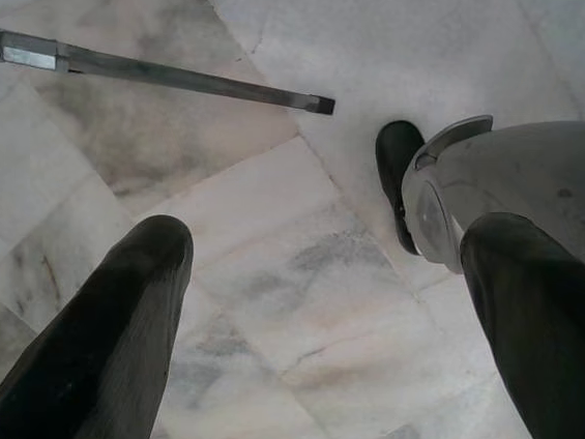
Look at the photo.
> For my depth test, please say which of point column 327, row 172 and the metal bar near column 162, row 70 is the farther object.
Point column 327, row 172
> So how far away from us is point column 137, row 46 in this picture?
57.1 cm
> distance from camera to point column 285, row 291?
63.3 cm
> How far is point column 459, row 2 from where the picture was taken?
50.8 cm
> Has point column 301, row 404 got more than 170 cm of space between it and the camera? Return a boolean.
False
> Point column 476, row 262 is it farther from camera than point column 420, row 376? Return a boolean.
False
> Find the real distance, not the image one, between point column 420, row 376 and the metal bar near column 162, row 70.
55.4 cm
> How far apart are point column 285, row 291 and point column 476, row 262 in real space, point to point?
55.1 cm
